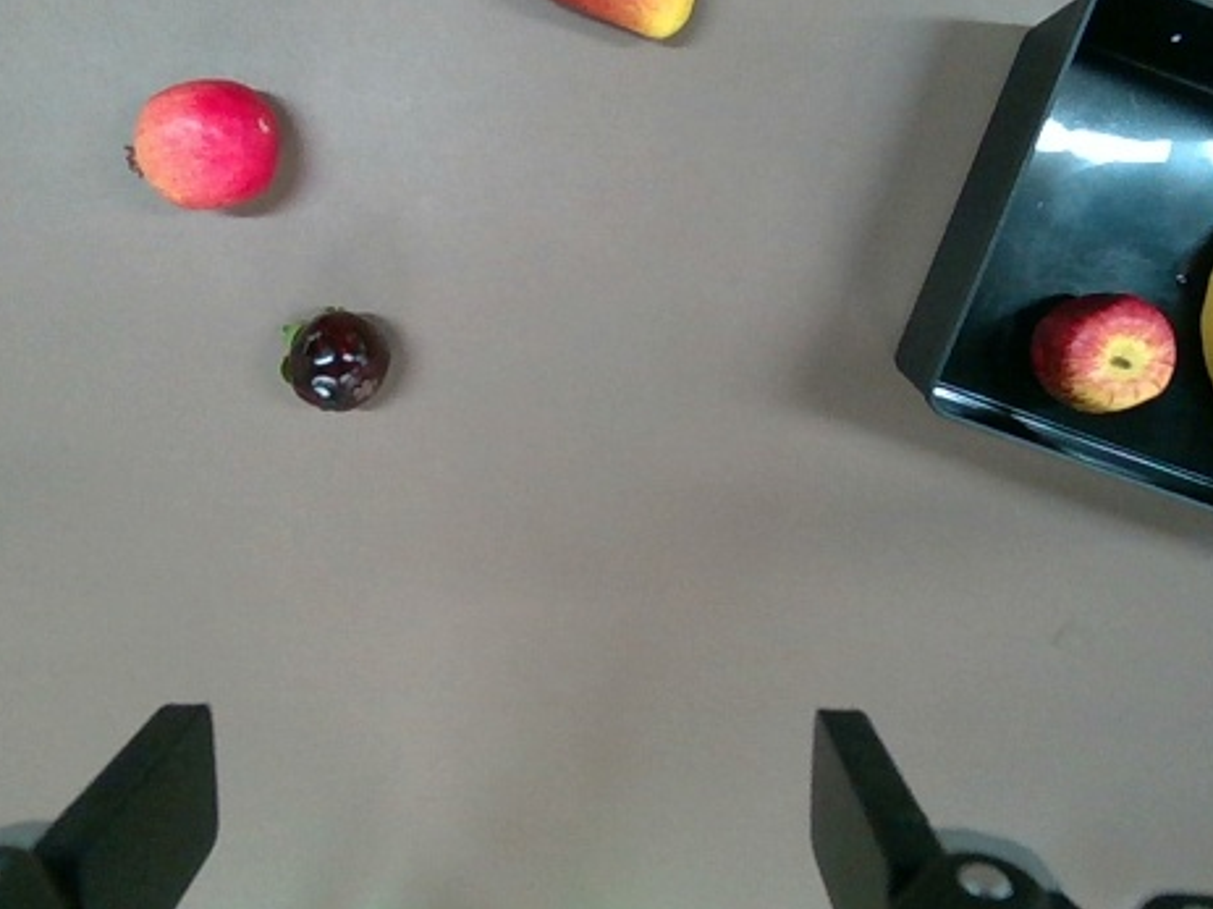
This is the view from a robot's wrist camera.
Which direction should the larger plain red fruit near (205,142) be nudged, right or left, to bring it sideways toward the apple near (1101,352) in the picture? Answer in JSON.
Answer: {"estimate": "right"}
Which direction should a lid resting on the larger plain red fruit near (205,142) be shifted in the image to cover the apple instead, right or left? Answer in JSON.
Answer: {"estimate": "right"}
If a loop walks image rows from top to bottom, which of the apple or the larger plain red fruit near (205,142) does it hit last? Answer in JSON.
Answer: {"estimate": "the apple"}
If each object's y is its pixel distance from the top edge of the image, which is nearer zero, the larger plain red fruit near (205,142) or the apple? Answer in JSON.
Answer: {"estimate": "the larger plain red fruit"}
